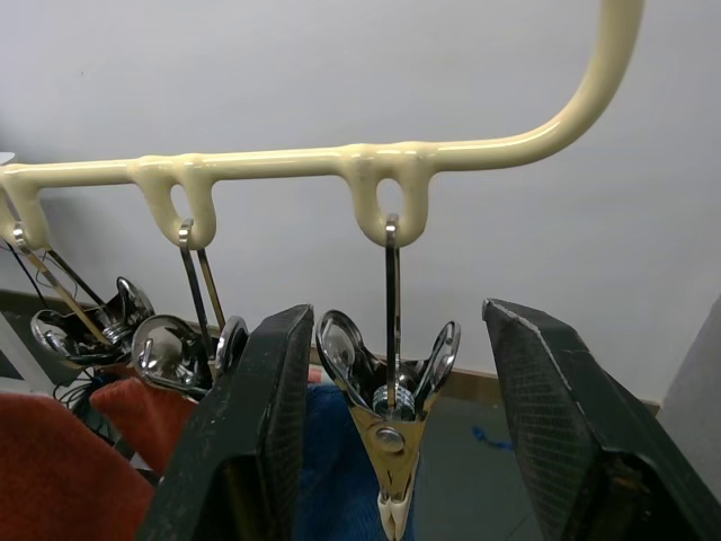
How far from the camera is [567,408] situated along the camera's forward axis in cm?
6.6

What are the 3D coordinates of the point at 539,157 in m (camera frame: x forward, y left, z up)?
(0.111, -0.046, 0.027)

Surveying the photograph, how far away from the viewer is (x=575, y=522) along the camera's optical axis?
65 millimetres

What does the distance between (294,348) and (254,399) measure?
1.7cm

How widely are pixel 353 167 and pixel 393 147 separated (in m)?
0.012

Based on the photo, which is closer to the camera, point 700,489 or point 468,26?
point 700,489

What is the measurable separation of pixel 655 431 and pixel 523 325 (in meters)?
0.028

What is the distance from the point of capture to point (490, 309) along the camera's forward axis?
0.103 metres

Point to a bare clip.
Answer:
(390, 446)

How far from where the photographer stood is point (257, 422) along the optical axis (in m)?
0.063

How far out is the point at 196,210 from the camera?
13.8cm

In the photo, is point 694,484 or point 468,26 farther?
point 468,26

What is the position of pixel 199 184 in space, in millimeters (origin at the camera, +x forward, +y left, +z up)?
(132, 48, 24)

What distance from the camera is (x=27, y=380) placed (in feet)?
3.376

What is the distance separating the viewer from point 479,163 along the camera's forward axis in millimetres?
116

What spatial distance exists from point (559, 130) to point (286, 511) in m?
0.101

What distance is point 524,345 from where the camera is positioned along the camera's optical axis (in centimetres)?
8.3
